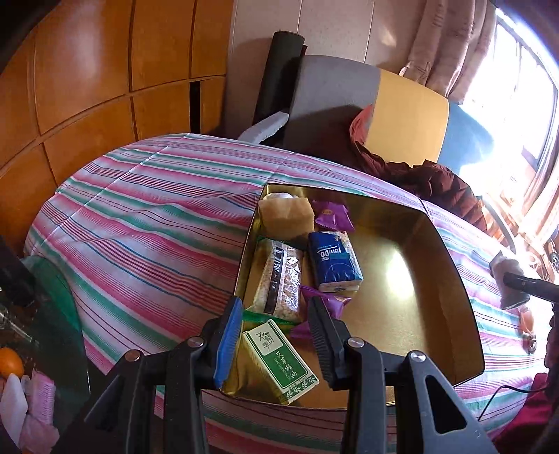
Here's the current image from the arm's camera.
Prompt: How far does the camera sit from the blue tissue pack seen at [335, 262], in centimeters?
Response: About 23.5 cm

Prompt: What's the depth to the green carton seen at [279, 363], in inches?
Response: About 6.0 in

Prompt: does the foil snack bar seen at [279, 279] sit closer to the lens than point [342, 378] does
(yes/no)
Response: No

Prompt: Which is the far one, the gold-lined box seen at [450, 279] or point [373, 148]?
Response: Point [373, 148]

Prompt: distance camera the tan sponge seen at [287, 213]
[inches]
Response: About 9.8 in

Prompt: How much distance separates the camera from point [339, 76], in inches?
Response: About 28.7 in

